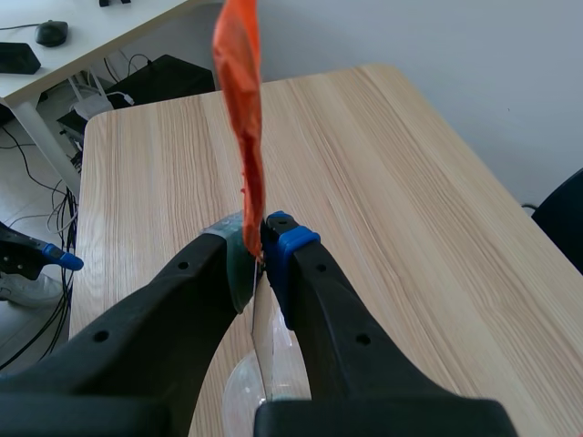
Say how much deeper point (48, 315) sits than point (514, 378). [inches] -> About 36.2 inches.
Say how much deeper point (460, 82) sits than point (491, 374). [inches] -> About 21.3 inches.
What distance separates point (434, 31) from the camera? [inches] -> About 34.4 inches.
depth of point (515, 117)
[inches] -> About 33.7 inches.
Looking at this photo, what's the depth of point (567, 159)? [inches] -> About 32.1 inches.
